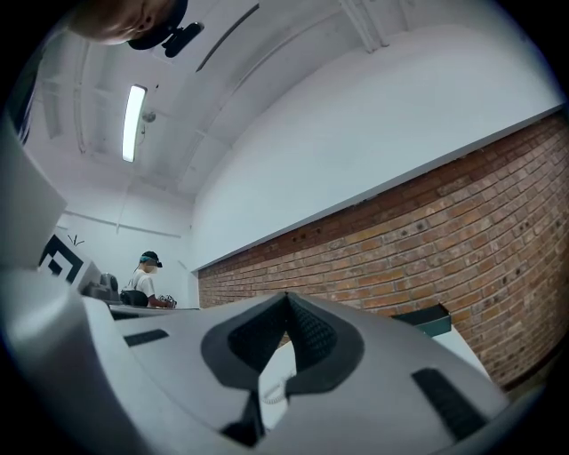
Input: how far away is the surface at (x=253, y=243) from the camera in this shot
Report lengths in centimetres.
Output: 108.2 centimetres
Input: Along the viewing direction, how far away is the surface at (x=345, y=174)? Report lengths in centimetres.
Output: 64.7 centimetres
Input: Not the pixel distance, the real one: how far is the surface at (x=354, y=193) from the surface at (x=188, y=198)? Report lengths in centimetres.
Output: 366.5 centimetres
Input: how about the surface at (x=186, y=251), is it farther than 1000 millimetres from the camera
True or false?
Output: true
